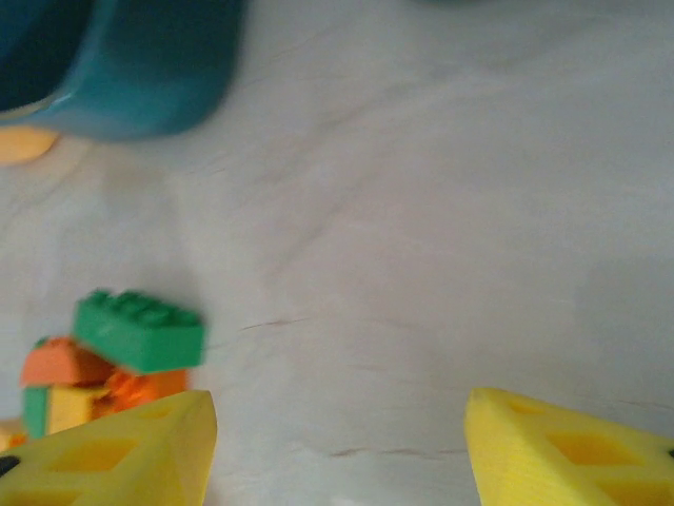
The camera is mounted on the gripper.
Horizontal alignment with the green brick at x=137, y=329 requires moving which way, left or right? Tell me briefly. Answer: Confirmed: left.
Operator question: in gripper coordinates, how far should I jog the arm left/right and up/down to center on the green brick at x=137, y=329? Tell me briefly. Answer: Move 82 millimeters to the left and 31 millimeters down.
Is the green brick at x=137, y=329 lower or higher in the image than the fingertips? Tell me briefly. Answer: In the image, the green brick at x=137, y=329 appears higher than the fingertips.
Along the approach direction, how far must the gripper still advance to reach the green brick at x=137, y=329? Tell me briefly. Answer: 71 millimeters along the approach axis.
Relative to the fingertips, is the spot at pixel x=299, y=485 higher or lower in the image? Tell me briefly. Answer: In the image, the spot at pixel x=299, y=485 appears lower than the fingertips.
